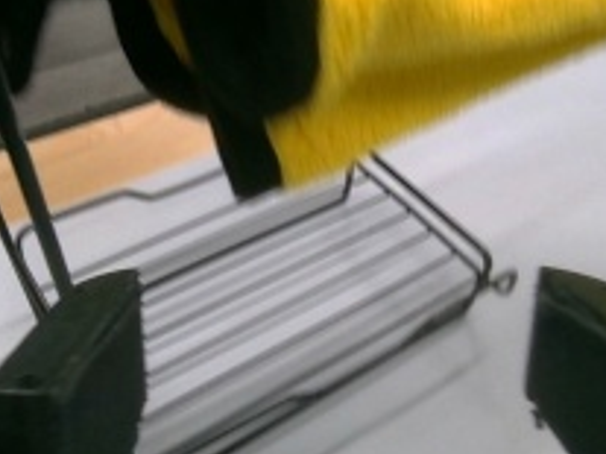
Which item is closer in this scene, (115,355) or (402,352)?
(115,355)

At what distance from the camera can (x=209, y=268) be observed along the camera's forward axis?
358 millimetres

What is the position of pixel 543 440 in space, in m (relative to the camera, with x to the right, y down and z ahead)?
(0.113, 0.101, 0.299)

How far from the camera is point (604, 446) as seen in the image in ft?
0.270

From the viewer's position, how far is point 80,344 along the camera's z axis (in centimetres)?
7.4

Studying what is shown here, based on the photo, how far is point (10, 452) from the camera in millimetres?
64

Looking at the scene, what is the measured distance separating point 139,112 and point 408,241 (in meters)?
0.231

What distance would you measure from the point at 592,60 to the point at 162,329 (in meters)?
0.450

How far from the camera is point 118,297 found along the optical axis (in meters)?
0.088

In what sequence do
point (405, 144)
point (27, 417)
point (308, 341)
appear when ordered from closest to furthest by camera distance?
1. point (27, 417)
2. point (308, 341)
3. point (405, 144)

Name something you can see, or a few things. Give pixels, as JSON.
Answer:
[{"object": "towel", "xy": [499, 24]}]

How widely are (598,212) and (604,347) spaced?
1.233 ft

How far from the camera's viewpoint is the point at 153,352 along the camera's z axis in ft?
1.030

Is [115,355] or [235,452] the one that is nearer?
[115,355]

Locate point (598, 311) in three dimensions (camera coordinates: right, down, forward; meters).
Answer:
(0.039, 0.011, 0.086)

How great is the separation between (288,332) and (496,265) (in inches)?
5.33

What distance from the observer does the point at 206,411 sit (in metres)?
0.294

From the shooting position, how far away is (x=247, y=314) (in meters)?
0.337
